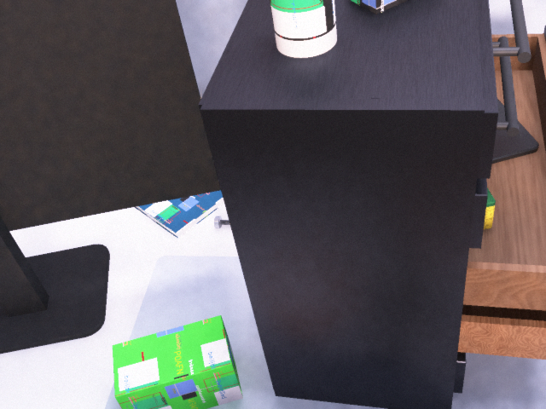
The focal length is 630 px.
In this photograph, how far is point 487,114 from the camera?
447mm

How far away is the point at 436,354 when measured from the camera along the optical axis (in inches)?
24.68

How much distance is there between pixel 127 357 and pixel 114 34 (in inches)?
14.18

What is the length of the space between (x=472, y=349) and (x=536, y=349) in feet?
0.199

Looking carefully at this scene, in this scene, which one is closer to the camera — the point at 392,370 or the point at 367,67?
the point at 367,67

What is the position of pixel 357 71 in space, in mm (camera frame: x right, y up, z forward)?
(64, 101, 477)

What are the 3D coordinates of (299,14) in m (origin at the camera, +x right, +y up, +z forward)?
(0.020, 0.143, 0.477)

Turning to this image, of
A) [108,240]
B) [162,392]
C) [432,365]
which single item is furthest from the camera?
[108,240]

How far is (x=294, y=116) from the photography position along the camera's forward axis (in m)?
0.456

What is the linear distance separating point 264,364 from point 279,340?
0.133 meters

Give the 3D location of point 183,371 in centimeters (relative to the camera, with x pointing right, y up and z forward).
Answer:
(-9.9, -18.7, 70.4)

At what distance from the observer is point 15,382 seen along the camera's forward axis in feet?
2.682

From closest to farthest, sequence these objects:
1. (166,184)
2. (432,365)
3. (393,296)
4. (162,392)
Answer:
(393,296) → (432,365) → (162,392) → (166,184)

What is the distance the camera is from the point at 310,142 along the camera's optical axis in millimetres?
470

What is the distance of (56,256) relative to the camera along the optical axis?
3.150 ft

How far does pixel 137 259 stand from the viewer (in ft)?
3.106

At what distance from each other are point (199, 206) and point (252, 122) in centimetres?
54.2

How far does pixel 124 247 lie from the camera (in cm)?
96.9

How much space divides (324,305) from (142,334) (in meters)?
0.336

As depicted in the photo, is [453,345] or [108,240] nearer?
[453,345]

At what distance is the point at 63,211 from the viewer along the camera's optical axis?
0.804m

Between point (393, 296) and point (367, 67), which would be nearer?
point (367, 67)

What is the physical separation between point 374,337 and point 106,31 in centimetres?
41.3
